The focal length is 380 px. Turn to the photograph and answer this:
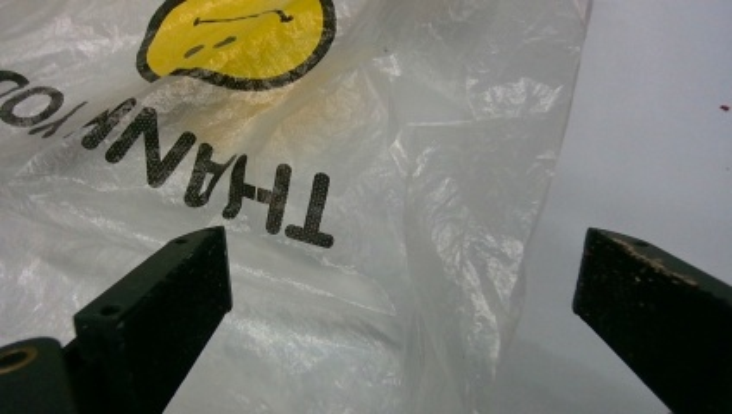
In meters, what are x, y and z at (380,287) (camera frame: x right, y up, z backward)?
(0.006, -0.030, -0.141)

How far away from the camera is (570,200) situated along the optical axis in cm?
15.7

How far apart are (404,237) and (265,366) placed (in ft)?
0.229

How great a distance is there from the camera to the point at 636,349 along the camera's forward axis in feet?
0.247

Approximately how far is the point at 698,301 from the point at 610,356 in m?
0.072

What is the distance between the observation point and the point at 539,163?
0.168 meters

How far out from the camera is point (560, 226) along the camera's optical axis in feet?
0.495

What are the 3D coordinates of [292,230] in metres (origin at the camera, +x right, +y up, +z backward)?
(-0.030, -0.010, -0.156)

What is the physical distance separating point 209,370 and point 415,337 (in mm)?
72

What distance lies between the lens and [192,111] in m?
0.164

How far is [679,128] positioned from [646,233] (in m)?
0.066

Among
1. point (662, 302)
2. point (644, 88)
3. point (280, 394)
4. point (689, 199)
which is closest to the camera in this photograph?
point (662, 302)

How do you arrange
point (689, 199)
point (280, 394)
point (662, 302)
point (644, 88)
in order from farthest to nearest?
point (644, 88)
point (689, 199)
point (280, 394)
point (662, 302)

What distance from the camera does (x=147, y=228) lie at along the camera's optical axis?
0.161m

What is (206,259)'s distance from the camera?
0.082 metres

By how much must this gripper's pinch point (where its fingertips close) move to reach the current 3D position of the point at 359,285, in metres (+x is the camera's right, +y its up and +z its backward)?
(-0.011, -0.023, -0.030)

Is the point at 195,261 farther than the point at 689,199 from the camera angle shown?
No

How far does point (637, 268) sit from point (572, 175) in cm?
10.0

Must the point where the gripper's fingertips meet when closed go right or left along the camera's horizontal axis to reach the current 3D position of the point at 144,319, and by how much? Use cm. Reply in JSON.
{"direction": "left", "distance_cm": 4.5}

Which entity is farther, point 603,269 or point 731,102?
point 731,102

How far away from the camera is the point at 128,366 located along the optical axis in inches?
2.29

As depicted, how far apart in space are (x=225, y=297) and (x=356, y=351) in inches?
2.22

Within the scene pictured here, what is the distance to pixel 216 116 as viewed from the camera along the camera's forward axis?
0.166 meters

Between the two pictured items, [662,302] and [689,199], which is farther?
[689,199]

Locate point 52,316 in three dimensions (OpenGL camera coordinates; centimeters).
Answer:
(-12.2, -4.3, -14.5)

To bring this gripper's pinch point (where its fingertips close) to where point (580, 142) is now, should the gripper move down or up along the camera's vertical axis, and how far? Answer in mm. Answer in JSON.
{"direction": "up", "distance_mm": 37}

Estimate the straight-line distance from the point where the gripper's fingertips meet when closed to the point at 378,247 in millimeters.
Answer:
39
